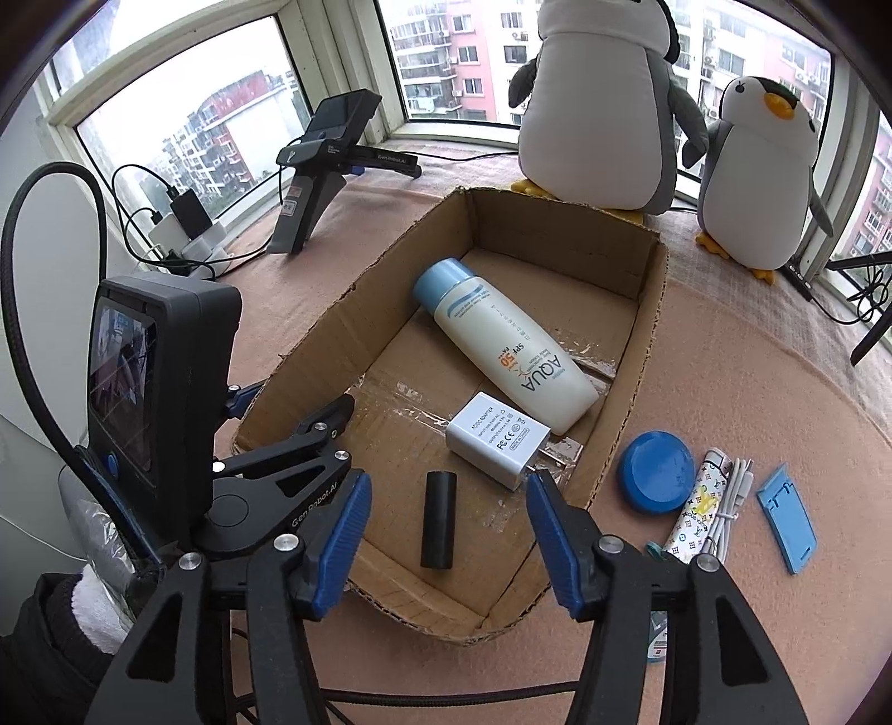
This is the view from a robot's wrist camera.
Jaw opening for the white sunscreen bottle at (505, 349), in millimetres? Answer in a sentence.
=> The real width of the white sunscreen bottle at (505, 349) is roughly 46 millimetres.
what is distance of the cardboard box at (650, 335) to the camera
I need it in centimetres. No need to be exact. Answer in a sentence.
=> The cardboard box at (650, 335) has a depth from the camera of 15 centimetres.
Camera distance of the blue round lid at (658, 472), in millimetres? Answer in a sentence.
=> The blue round lid at (658, 472) lies at roughly 165 millimetres from the camera.
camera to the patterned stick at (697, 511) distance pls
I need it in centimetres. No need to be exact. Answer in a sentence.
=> The patterned stick at (697, 511) lies at roughly 15 centimetres from the camera.
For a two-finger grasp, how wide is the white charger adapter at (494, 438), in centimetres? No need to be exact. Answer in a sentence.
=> The real width of the white charger adapter at (494, 438) is roughly 5 centimetres.
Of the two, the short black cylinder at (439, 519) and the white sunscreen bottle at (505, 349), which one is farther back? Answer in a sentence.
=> Ranking the short black cylinder at (439, 519) and the white sunscreen bottle at (505, 349) by depth, the farther comes out as the white sunscreen bottle.
